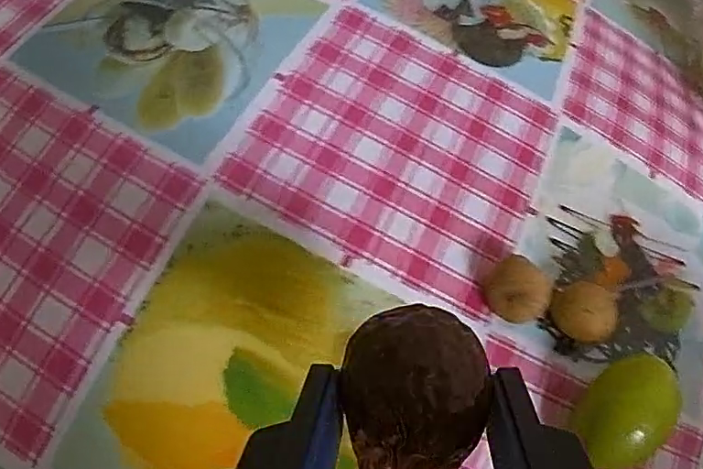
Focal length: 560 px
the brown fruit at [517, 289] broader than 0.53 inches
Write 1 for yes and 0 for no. 1
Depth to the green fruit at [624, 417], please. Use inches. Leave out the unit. 7.3
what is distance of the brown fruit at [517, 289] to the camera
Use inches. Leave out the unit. 8.3
